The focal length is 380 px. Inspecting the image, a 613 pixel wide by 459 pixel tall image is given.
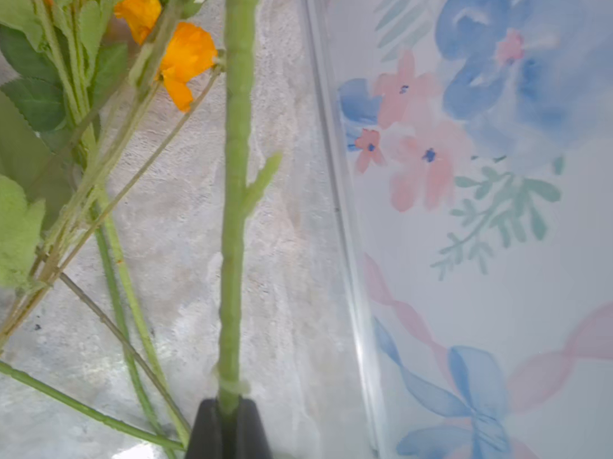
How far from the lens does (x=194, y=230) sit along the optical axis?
291 millimetres

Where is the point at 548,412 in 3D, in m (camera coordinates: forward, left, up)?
(0.352, -0.183, -0.133)

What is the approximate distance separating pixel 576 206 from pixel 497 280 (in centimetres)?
8.1

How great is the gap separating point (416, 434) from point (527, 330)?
0.181 meters

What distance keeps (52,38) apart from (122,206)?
11.3cm

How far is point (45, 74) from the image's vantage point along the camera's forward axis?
8.68 inches

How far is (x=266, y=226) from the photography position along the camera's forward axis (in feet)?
1.095

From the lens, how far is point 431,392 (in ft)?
1.421

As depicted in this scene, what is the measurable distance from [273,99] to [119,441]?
288 millimetres

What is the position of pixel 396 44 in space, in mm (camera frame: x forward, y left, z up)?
(391, -84, 173)

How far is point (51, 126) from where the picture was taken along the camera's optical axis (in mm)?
225

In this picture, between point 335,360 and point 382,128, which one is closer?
point 335,360

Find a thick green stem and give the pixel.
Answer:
(237, 195)

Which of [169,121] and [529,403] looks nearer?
[169,121]

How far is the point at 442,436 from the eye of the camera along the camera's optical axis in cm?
43.3

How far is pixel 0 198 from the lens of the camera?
123mm

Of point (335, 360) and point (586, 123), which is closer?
point (586, 123)

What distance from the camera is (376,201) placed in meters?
0.443
